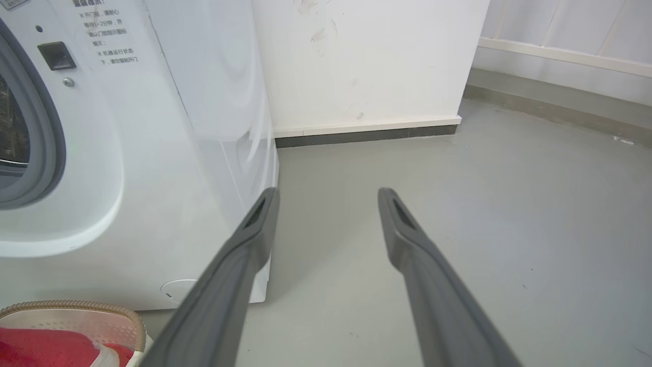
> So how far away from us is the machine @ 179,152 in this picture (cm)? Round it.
26 centimeters
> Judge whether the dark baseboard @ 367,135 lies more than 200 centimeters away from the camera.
no
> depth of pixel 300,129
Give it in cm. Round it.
92 centimeters
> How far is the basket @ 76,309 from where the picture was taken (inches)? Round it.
15 inches
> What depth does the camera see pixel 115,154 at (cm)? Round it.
26 centimeters
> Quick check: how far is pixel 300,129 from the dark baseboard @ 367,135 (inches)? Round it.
10 inches
